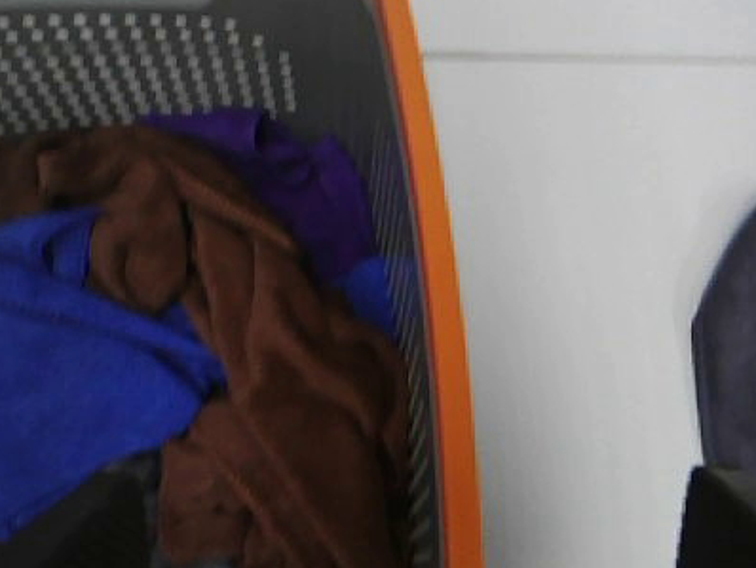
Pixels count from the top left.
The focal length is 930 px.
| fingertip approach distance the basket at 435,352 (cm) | 14.9 |
